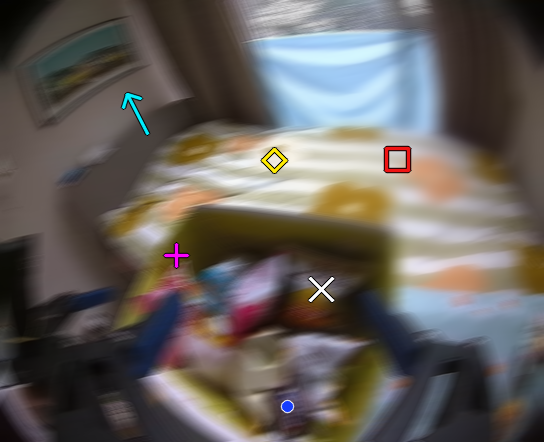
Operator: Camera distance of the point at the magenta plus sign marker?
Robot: Roughly 31.4 cm
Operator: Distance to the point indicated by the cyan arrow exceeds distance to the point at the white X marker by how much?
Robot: Roughly 63.7 cm
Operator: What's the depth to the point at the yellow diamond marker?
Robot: Roughly 91.6 cm
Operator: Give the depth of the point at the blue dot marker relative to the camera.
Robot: Roughly 15.1 cm
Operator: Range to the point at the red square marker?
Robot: Roughly 72.2 cm
